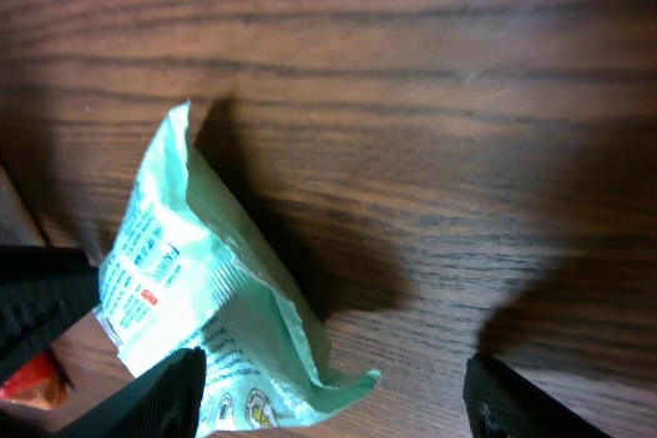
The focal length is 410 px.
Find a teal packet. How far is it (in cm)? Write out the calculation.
Pixel: (200, 291)
Endpoints: (131, 198), (292, 426)
Span in the image = √((292 - 131)² + (426 - 198)²) = 279 px
Physical span ≈ 7.4 cm
Depth = focal length × physical span / span in the image = 410 × 7.4 / 279 = 10.9 cm
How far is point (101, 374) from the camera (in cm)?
23.4
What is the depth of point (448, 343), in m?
0.102
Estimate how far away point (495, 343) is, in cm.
9.5
